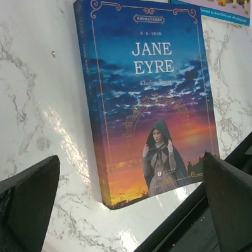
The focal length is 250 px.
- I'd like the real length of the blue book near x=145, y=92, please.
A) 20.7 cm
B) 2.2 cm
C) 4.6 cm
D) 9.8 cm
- A
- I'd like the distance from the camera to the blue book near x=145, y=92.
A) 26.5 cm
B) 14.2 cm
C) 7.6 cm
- A
